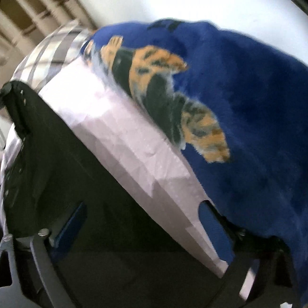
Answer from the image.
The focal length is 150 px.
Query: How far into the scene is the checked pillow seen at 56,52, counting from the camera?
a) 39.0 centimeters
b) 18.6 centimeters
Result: a
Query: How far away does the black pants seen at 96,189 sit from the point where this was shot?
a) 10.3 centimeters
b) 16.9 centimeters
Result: b
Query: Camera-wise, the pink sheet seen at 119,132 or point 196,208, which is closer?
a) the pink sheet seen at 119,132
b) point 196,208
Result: b
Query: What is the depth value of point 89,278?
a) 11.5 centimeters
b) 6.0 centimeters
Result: a
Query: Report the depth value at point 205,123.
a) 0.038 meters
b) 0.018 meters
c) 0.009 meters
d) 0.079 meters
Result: d
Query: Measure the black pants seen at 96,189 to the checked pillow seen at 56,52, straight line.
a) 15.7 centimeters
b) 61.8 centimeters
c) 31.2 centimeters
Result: b
